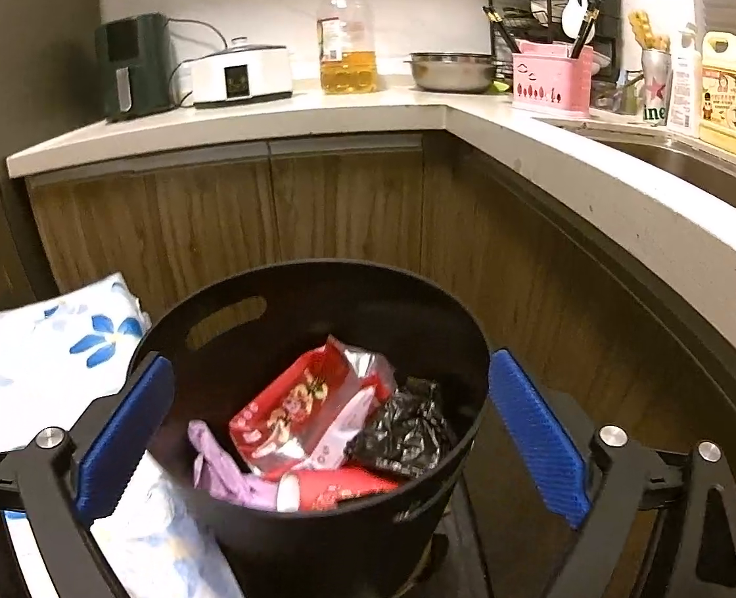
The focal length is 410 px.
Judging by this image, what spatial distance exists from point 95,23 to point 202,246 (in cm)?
92.3

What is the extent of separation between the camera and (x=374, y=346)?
0.35 metres

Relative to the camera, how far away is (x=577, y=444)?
7.4cm

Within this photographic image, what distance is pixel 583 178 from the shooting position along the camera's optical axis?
293 millimetres

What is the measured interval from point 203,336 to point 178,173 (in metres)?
0.52

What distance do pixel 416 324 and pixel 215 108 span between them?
0.81 meters

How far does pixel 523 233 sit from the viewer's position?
0.49 metres

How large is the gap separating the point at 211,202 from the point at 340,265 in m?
0.52

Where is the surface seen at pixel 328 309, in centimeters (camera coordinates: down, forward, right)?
(0.9, 34.8, -3.4)

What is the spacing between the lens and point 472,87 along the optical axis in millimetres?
941

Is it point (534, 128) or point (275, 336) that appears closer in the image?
point (275, 336)

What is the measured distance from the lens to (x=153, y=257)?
2.565ft

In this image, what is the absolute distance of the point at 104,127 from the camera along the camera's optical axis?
795mm

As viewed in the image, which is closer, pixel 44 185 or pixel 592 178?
pixel 592 178

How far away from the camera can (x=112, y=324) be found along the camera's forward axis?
0.39m

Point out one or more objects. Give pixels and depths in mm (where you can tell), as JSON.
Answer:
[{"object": "kitchen desk", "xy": [600, 182], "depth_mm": 270}, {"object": "black trash bin", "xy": [317, 522], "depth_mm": 149}, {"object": "red snack packet", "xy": [298, 413], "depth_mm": 344}, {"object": "red cup", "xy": [336, 489]}, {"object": "crumpled black bag", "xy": [402, 434], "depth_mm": 297}]

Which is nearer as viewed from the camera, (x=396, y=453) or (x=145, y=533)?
(x=145, y=533)

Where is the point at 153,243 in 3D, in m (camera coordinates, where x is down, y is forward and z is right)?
(-0.110, 0.764, -0.459)
